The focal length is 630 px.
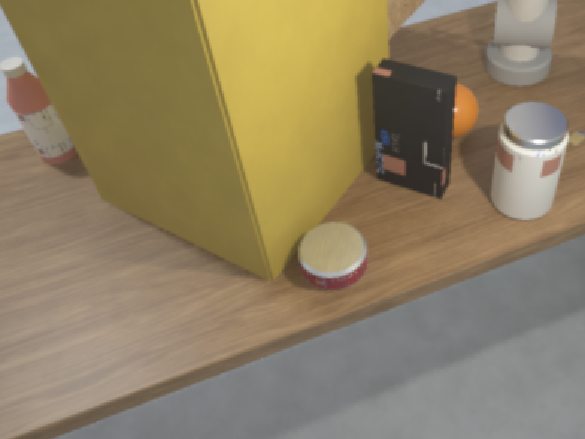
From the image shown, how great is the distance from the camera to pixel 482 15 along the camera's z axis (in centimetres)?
112.1

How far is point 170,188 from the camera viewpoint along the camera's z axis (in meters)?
0.777

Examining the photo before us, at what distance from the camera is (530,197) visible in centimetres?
76.3

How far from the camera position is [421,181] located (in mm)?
839

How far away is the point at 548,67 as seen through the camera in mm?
969

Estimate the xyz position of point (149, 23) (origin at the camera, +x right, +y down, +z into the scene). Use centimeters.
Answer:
(-12.4, -17.2, 56.1)

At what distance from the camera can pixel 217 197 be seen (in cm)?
72.2

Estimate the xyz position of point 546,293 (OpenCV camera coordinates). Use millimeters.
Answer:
(590, 174, 1414)

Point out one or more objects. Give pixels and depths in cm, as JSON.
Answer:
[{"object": "bottle", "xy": [36, 112], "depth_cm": 92.3}, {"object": "can", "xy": [333, 256], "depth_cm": 76.6}, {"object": "jar", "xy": [529, 159], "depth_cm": 71.6}, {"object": "box", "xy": [414, 126], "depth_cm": 77.1}]

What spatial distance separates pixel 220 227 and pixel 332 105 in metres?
0.200

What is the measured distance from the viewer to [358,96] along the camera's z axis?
0.806 meters

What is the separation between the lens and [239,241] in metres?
0.768

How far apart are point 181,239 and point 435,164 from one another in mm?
350

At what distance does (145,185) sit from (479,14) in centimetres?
70.3

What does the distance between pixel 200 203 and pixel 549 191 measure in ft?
1.418
